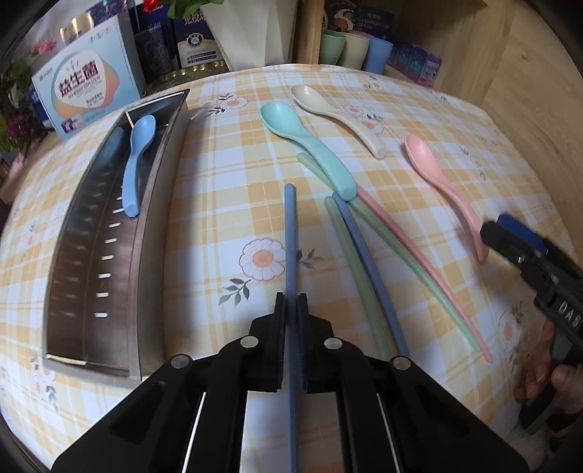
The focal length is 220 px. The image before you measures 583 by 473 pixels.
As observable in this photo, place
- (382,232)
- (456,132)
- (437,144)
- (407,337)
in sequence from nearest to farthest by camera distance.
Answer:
(407,337), (382,232), (437,144), (456,132)

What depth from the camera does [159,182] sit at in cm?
13.8

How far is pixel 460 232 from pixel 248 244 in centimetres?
18.9

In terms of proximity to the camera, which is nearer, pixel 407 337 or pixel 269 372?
pixel 269 372

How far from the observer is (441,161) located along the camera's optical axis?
21.6cm

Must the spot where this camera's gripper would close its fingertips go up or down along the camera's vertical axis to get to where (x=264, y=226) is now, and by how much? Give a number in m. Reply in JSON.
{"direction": "up", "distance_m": 0.046}

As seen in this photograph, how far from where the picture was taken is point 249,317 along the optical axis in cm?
12.7

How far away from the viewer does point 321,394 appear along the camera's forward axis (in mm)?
106

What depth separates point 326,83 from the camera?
11.48 inches

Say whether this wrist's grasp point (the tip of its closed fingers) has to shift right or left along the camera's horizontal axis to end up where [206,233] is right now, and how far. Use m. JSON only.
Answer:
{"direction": "left", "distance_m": 0.060}

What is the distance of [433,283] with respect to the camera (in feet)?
0.458

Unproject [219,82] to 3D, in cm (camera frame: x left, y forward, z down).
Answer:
(11.7, 29.0, -26.6)

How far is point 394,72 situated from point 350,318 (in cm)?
70.4

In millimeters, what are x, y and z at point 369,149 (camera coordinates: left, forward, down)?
(-83, 209, -96)

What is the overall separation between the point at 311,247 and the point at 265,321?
7.0 centimetres

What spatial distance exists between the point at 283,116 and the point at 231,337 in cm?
20.8

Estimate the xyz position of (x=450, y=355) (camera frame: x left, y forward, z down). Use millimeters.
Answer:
(-114, 114, 81)

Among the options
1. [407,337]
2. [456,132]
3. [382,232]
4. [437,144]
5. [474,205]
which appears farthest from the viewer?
[456,132]

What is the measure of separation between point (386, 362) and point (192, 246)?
5.42 inches

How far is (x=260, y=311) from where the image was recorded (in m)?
0.129

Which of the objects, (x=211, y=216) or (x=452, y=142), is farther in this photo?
(x=452, y=142)

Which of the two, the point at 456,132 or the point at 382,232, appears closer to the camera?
the point at 382,232

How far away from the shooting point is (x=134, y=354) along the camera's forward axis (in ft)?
0.246

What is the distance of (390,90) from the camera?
315mm

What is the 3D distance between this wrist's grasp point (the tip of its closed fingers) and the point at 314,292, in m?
0.017

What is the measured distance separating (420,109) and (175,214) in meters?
0.401

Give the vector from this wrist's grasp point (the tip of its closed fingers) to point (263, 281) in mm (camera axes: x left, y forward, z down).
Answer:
(17, 8, -10)
